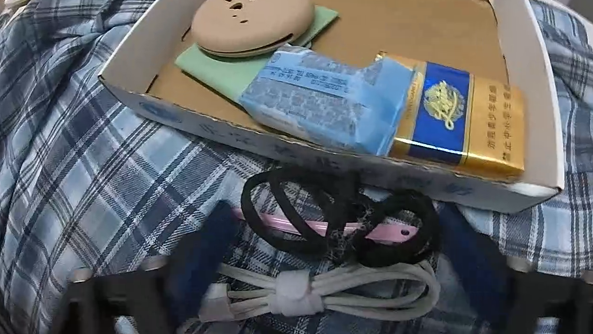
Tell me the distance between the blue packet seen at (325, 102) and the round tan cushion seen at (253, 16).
approximately 9.2 centimeters
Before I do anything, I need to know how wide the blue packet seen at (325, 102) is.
approximately 3.5 centimeters
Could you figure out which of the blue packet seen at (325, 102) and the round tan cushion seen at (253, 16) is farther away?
the round tan cushion
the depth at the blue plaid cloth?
approximately 13.3 centimeters
